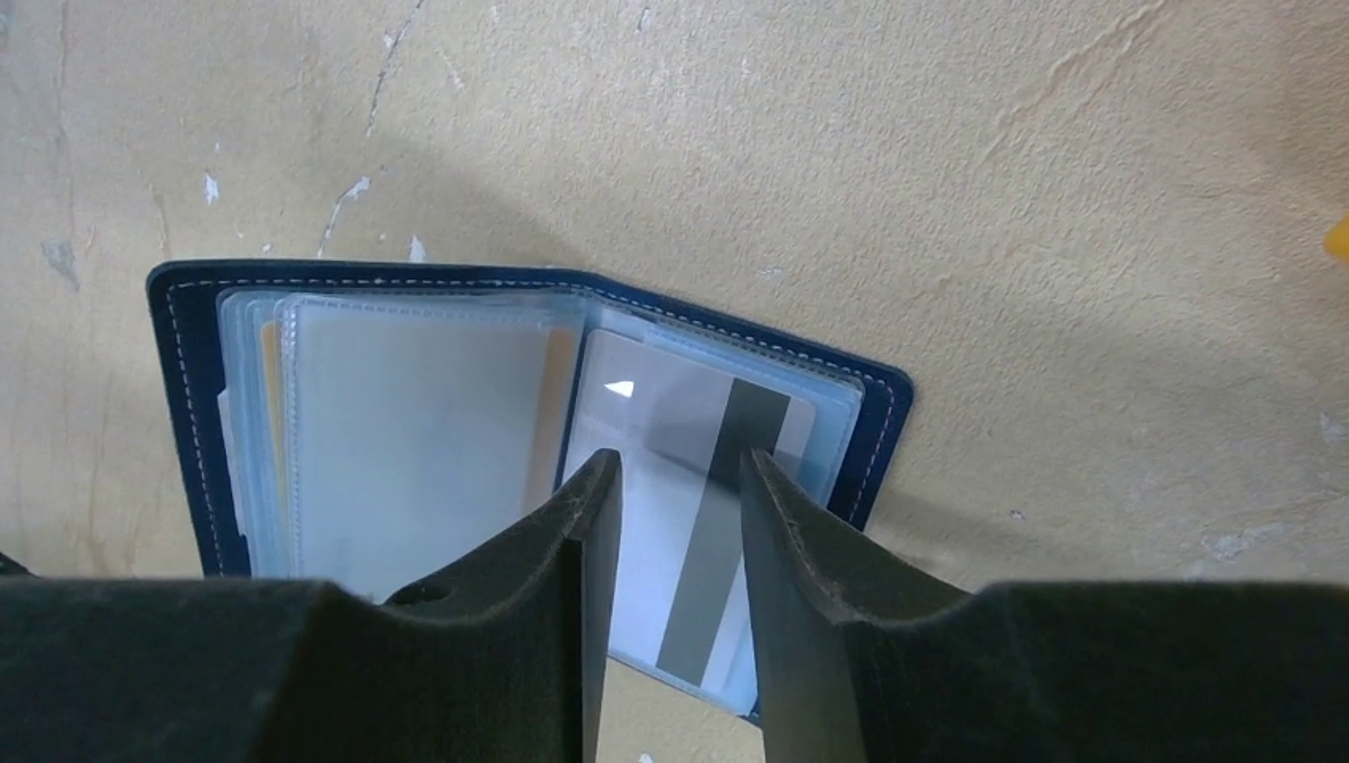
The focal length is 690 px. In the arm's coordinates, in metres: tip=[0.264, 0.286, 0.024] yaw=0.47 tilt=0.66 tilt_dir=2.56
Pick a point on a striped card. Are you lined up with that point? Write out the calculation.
Striped card: pixel (676, 406)
Where the gripper would land, going straight down: (694, 447)
Gap right in the image ≈ -0.004 m
Gap up in the image ≈ 0.009 m
Image right, in the arm's axes = (cos(yaw), sin(yaw)) = (cos(0.47), sin(0.47)) = (0.892, 0.453)
Image up, in the arm's axes = (-sin(yaw), cos(yaw)) = (-0.453, 0.892)
Move = gap right × image right + gap up × image up = -0.004 × (0.892, 0.453) + 0.009 × (-0.453, 0.892) = (-0.008, 0.006) m
Target = tip + move = (0.264, 0.286) + (-0.008, 0.006) = (0.256, 0.292) m
Length of the move = √((-0.008)² + 0.006²) = 0.010 m
Lined up (within 0.02 m)? 0.010 < 0.02, so yes
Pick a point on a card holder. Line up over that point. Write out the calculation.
Card holder: pixel (180, 398)
Where the gripper would land, going straight down: (694, 447)
Gap right in the image ≈ -0.086 m
Gap up in the image ≈ 0.019 m
Image right, in the arm's axes = (cos(yaw), sin(yaw)) = (cos(0.47), sin(0.47)) = (0.892, 0.453)
Image up, in the arm's axes = (-sin(yaw), cos(yaw)) = (-0.453, 0.892)
Move = gap right × image right + gap up × image up = -0.086 × (0.892, 0.453) + 0.019 × (-0.453, 0.892) = (-0.085, -0.022) m
Target = tip + move = (0.264, 0.286) + (-0.085, -0.022) = (0.179, 0.264) m
Length of the move = √((-0.085)² + (-0.022)²) = 0.088 m
Lined up before the move (within 0.02 m)? 0.088 ≥ 0.02, so no
